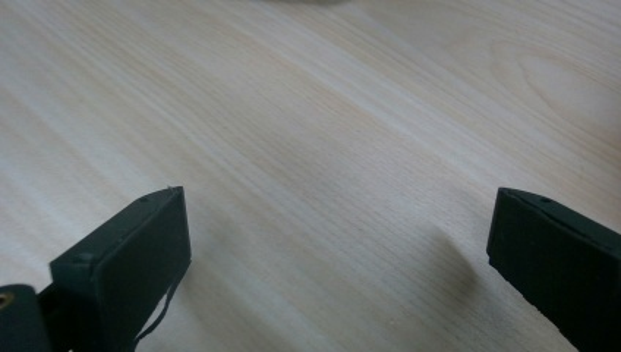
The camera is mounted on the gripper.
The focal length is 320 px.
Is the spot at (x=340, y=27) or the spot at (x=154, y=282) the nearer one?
the spot at (x=154, y=282)
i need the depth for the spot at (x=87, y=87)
12.6 cm
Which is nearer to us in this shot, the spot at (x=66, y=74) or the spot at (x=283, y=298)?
the spot at (x=283, y=298)
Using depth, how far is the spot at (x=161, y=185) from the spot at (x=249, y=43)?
7.2 cm
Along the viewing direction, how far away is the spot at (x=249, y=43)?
13.9 cm
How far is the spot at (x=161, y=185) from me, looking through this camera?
11.1 cm
